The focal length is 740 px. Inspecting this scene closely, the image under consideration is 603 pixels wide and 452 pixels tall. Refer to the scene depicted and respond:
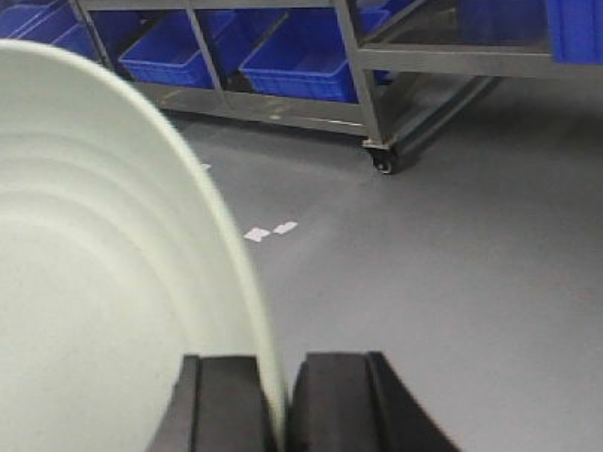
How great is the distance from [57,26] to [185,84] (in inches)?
39.55

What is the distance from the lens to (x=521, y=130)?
2118 mm

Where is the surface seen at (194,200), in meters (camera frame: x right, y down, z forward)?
(-0.022, -0.005, 0.153)

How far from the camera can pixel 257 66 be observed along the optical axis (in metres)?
2.435

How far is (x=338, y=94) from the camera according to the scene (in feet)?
7.095

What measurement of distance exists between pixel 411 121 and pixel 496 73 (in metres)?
0.597

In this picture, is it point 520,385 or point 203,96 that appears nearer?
point 520,385

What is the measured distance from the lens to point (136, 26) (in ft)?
10.209

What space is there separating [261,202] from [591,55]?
105.8cm

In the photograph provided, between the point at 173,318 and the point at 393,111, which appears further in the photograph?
the point at 393,111

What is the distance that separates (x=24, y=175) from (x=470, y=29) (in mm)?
1744

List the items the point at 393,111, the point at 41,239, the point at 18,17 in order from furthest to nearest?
1. the point at 18,17
2. the point at 393,111
3. the point at 41,239

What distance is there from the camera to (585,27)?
4.668 ft

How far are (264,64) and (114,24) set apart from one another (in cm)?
89.4

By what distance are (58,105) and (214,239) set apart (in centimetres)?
6.3

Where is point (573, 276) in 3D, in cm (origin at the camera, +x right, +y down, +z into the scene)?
(56.3, 10.5, 156.3)

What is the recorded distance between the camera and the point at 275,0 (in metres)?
2.130

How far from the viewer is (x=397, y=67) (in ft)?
6.169

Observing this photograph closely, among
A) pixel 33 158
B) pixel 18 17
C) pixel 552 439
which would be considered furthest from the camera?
pixel 18 17

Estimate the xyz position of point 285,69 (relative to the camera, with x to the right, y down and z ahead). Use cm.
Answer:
(-5.5, -53.6, 251.1)

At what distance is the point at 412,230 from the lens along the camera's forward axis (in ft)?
6.130

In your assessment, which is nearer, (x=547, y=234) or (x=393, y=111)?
(x=547, y=234)

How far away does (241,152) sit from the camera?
254.6cm
